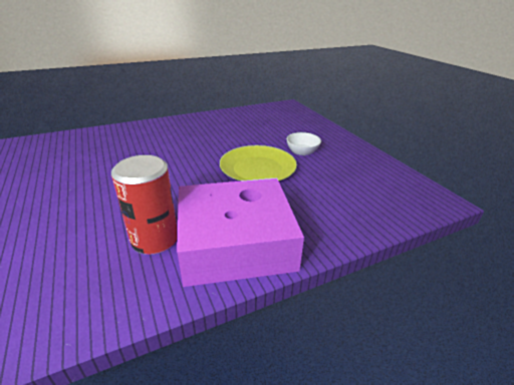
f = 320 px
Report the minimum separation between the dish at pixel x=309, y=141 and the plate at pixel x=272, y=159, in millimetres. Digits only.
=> 22
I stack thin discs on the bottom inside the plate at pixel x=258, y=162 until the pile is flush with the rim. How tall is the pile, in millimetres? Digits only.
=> 13
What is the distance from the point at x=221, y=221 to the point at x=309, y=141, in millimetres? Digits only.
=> 388
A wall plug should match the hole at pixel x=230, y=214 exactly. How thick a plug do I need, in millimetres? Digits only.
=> 17
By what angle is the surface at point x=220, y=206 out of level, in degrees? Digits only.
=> 0
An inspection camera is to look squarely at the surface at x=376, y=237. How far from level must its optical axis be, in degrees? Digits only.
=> 90
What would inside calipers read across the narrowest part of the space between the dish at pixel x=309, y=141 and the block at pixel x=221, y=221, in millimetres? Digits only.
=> 192
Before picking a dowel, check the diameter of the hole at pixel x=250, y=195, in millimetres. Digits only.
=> 32
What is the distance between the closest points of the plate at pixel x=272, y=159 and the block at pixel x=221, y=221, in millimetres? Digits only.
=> 58
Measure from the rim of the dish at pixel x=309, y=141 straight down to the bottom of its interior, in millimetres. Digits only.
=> 23
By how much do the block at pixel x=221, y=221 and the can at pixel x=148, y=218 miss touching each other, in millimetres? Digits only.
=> 6
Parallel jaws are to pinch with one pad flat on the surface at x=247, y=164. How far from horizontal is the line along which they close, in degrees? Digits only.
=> 90
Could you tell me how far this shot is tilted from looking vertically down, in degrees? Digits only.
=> 56
